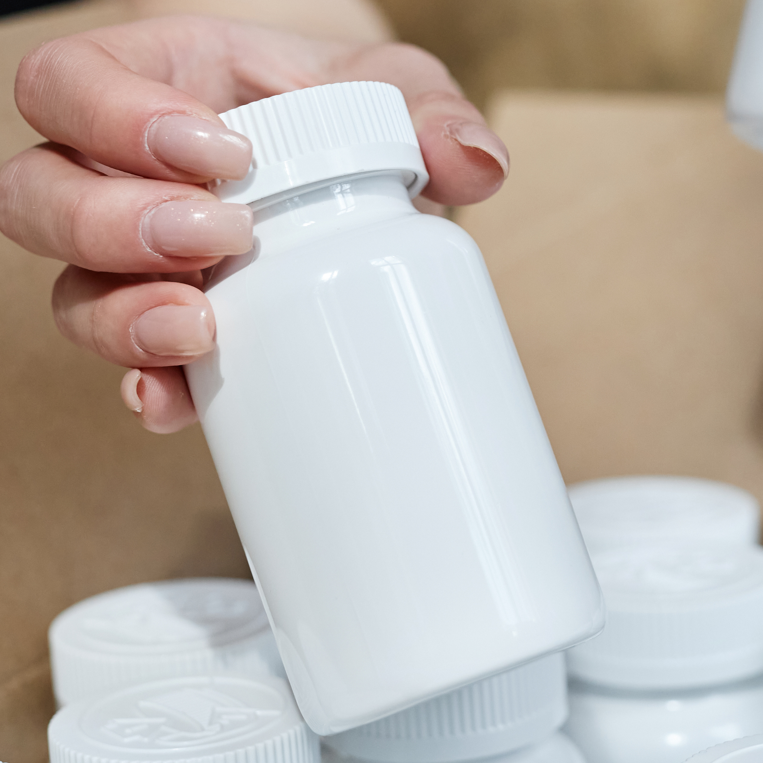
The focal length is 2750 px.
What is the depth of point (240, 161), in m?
0.480
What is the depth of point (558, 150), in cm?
72.3
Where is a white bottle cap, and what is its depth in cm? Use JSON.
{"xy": [178, 745], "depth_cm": 50.9}
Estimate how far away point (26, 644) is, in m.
0.588
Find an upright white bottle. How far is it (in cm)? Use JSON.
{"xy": [376, 423], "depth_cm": 46.7}
